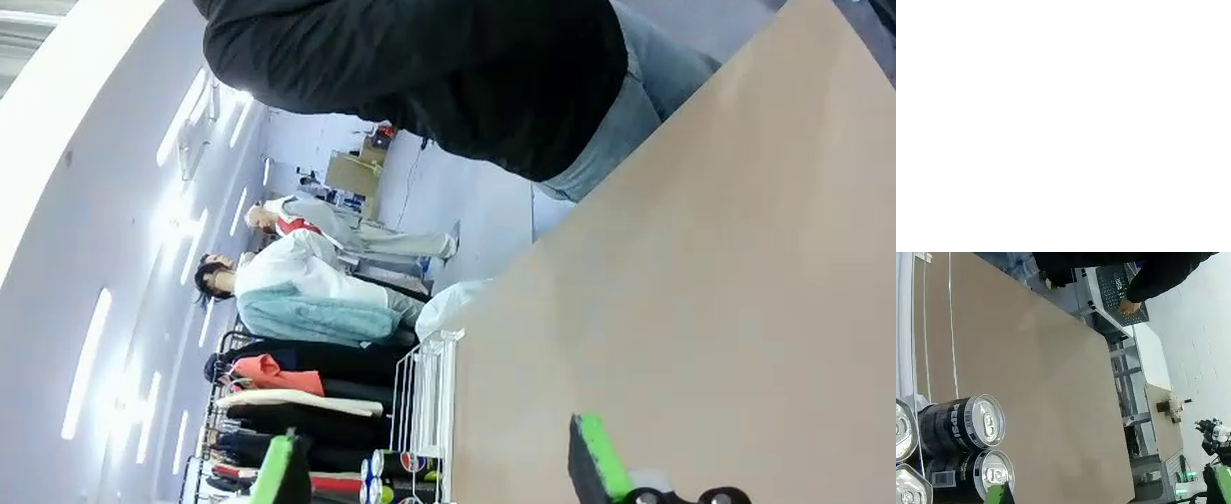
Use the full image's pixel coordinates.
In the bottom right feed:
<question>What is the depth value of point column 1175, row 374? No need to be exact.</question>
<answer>478 centimeters.</answer>
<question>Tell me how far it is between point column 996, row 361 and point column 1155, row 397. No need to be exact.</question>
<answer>227 centimeters.</answer>
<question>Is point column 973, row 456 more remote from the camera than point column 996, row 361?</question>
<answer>No.</answer>
